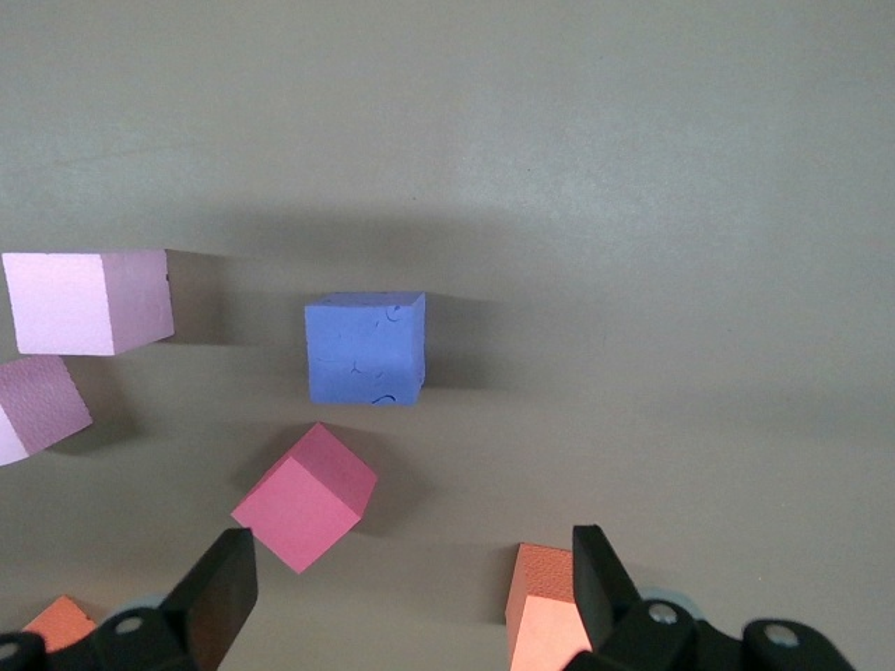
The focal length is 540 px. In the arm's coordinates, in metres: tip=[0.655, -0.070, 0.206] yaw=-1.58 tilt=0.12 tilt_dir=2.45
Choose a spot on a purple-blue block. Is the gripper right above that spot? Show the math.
Purple-blue block: at (365, 336)
Spot straight below the gripper: (454, 362)
Offset right in the picture ~ -0.046 m
Offset up in the picture ~ 0.031 m
Picture right, in the arm's axes = (cos(yaw), sin(yaw)) = (cos(-1.58), sin(-1.58)) = (-0.009, -1.000)
Picture up, in the arm's axes = (-sin(yaw), cos(yaw)) = (1.000, -0.009)
Move = offset right * picture right + offset up * picture up = -0.046 * (-0.009, -1.000) + 0.031 * (1.000, -0.009) = (0.031, 0.046) m
Target = tip + move = (0.655, -0.070) + (0.031, 0.046) = (0.686, -0.024) m
Length of the move = sqrt(0.031**2 + 0.046**2) = 0.055 m
Lined up (within 0.02 m)? 0.055 >= 0.02, so no
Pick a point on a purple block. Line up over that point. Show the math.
Purple block: at (42, 406)
Spot straight below the gripper: (454, 362)
Offset right in the picture ~ -0.272 m
Offset up in the picture ~ -0.023 m
Picture right, in the arm's axes = (cos(yaw), sin(yaw)) = (cos(-1.58), sin(-1.58)) = (-0.009, -1.000)
Picture up, in the arm's axes = (-sin(yaw), cos(yaw)) = (1.000, -0.009)
Move = offset right * picture right + offset up * picture up = -0.272 * (-0.009, -1.000) + (-0.023) * (1.000, -0.009) = (-0.021, 0.272) m
Target = tip + move = (0.655, -0.070) + (-0.021, 0.272) = (0.634, 0.202) m
Length of the move = sqrt((-0.021)**2 + 0.272**2) = 0.273 m
Lined up before moving (within 0.02 m)? 0.273 >= 0.02, so no
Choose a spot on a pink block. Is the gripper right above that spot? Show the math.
Pink block: at (312, 496)
Spot straight below the gripper: (454, 362)
Offset right in the picture ~ -0.084 m
Offset up in the picture ~ -0.071 m
Picture right, in the arm's axes = (cos(yaw), sin(yaw)) = (cos(-1.58), sin(-1.58)) = (-0.009, -1.000)
Picture up, in the arm's axes = (-sin(yaw), cos(yaw)) = (1.000, -0.009)
Move = offset right * picture right + offset up * picture up = -0.084 * (-0.009, -1.000) + (-0.071) * (1.000, -0.009) = (-0.070, 0.085) m
Target = tip + move = (0.655, -0.070) + (-0.070, 0.085) = (0.585, 0.015) m
Length of the move = sqrt((-0.070)**2 + 0.085**2) = 0.110 m
Lined up (within 0.02 m)? 0.110 >= 0.02, so no
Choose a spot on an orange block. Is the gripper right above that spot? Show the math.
Orange block: at (546, 629)
Spot straight below the gripper: (454, 362)
Offset right in the picture ~ 0.060 m
Offset up in the picture ~ -0.161 m
Picture right, in the arm's axes = (cos(yaw), sin(yaw)) = (cos(-1.58), sin(-1.58)) = (-0.009, -1.000)
Picture up, in the arm's axes = (-sin(yaw), cos(yaw)) = (1.000, -0.009)
Move = offset right * picture right + offset up * picture up = 0.060 * (-0.009, -1.000) + (-0.161) * (1.000, -0.009) = (-0.162, -0.059) m
Target = tip + move = (0.655, -0.070) + (-0.162, -0.059) = (0.493, -0.129) m
Length of the move = sqrt((-0.162)**2 + (-0.059)**2) = 0.172 m
Lined up (within 0.02 m)? 0.172 >= 0.02, so no
